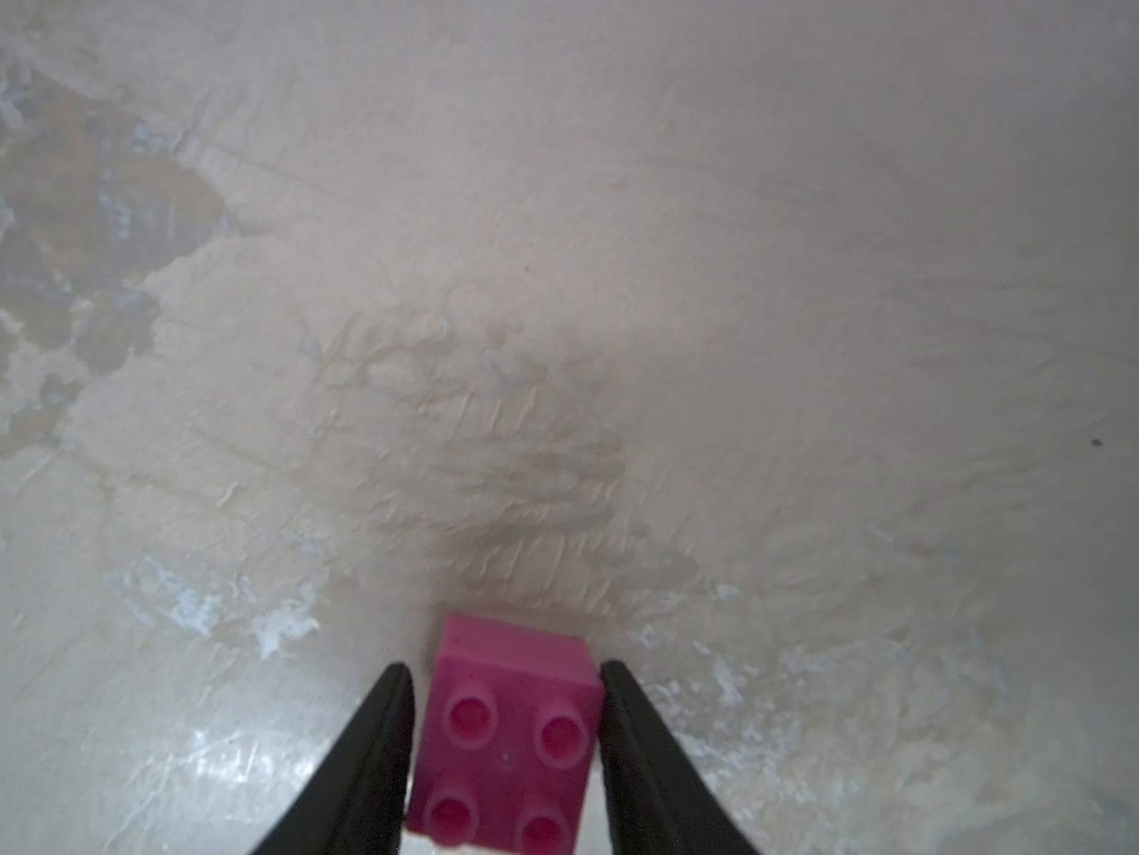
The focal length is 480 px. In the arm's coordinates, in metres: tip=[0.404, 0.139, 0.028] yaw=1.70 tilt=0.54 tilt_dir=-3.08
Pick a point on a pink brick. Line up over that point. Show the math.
Pink brick: pixel (507, 739)
Going straight down, the gripper lands at: (508, 698)
Offset right in the image ≈ 0.000 m
Offset up in the image ≈ -0.003 m
Image right, in the arm's axes = (cos(yaw), sin(yaw)) = (cos(1.70), sin(1.70)) = (-0.129, 0.992)
Image up, in the arm's axes = (-sin(yaw), cos(yaw)) = (-0.992, -0.129)
Move = offset right × image right + offset up × image up = 0.000 × (-0.129, 0.992) + (-0.003) × (-0.992, -0.129) = (0.003, 0.000) m
Goal = tip + move = (0.404, 0.139) + (0.003, 0.000) = (0.407, 0.139) m
Distance to move = √(0.003² + 0.000²) = 0.003 m
Lined up to begin with (within 0.02 m)? 0.003 < 0.02, so yes
